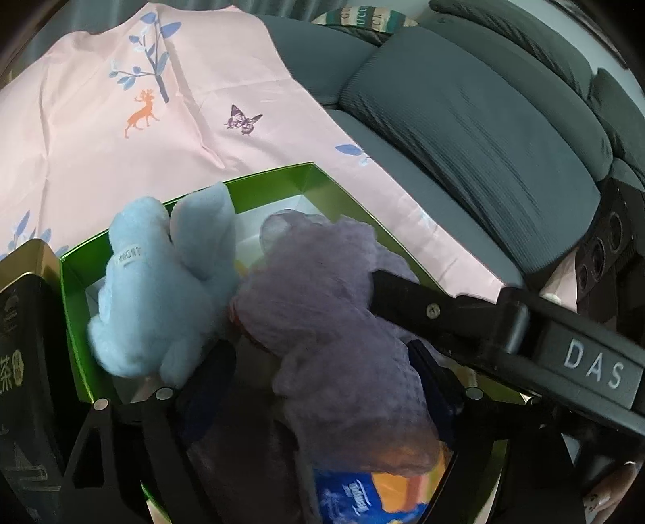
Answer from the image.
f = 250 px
Camera-to-point (312, 165) range?
Answer:
Approx. 0.191 m.
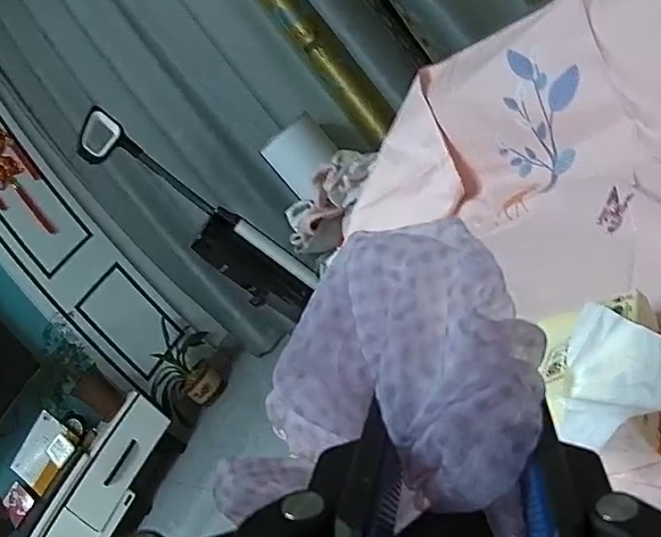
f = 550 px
Camera-to-point (23, 450) range?
Answer:
Approx. 1.992 m.
